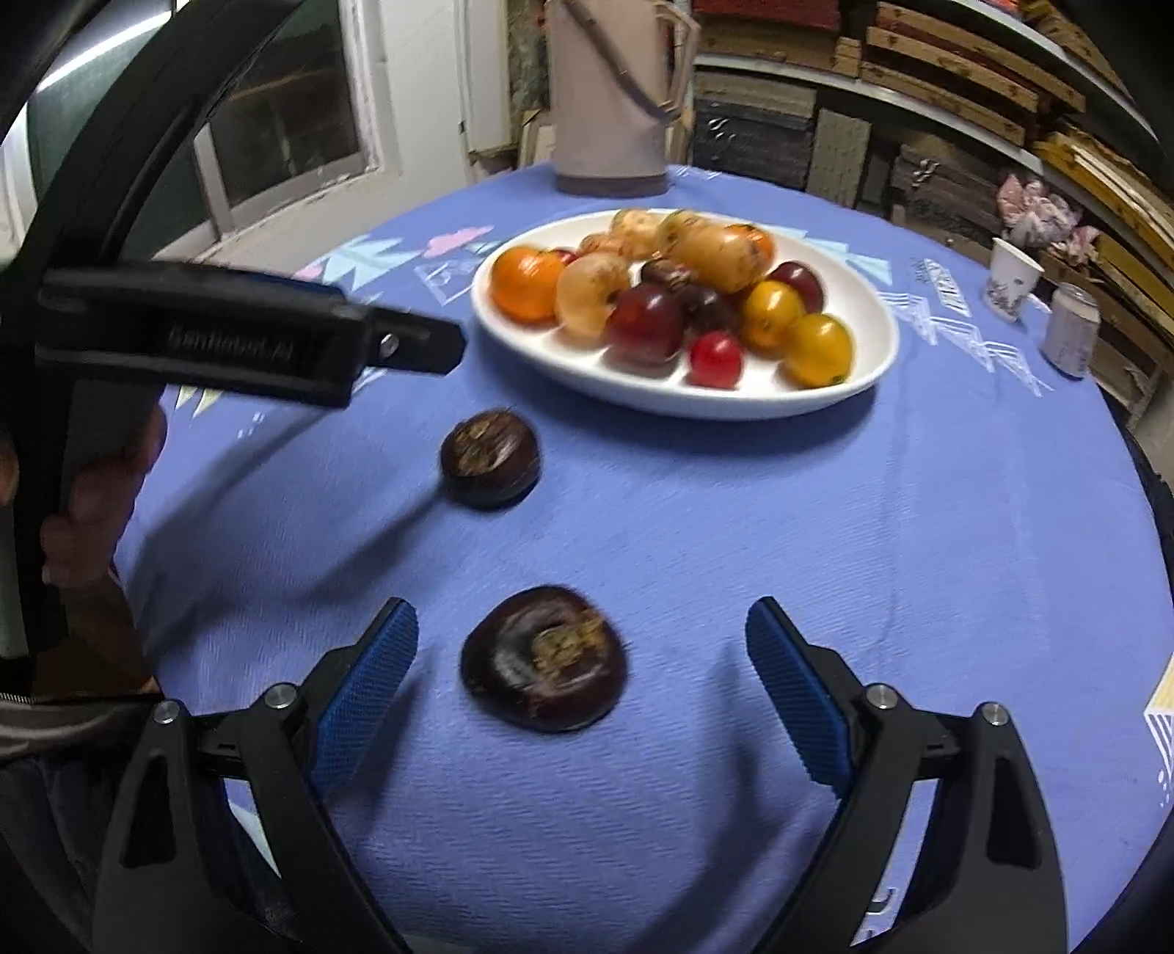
To get the orange at column 523, row 279 to the position of the white plate at column 764, row 395, move it in camera terms 10.0 centimeters to the right, 7.7 centimeters down and 6.6 centimeters back.
For the larger dark chestnut at column 544, row 660 versus the orange at column 523, row 279 in the camera frame, the vertical direction is down.
The move from the white plate at column 764, row 395 to the smaller chestnut at column 491, row 465 in camera left/right, up/down and forward/back is 10.2 centimeters to the left, 2.7 centimeters down and 0.5 centimeters forward.
Pushing the orange at column 523, row 279 to the beige thermos jug moves it, in depth from the camera, farther
Against the beige thermos jug, in depth from the camera, the larger dark chestnut at column 544, row 660 is closer.
Sliding the beige thermos jug over to the white plate at column 764, row 395 would move it in the image in this vertical direction: down.
